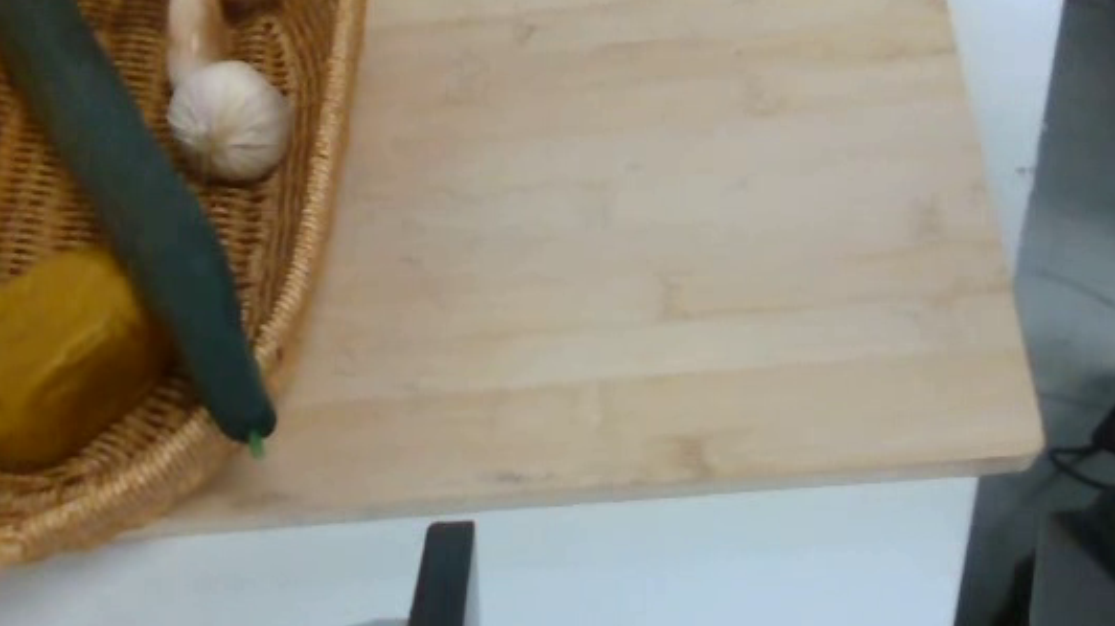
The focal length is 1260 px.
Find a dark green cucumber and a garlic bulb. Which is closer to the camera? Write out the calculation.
Dark green cucumber: at (157, 227), depth ≈ 46.4 cm
Garlic bulb: at (226, 116), depth ≈ 52.5 cm
Depths: 46.4 < 52.5
Answer: dark green cucumber
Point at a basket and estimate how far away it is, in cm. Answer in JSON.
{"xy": [134, 482], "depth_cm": 42.8}
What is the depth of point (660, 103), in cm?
57.0
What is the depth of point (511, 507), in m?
0.501
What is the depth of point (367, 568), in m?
0.498
